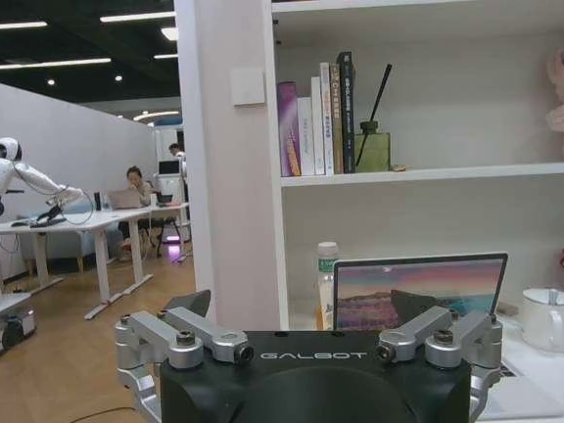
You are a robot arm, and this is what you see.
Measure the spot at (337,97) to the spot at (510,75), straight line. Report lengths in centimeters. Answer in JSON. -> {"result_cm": 51}
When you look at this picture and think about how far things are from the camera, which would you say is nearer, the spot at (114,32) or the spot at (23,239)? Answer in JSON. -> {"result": "spot at (23,239)"}
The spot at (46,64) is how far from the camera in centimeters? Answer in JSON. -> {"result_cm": 550}
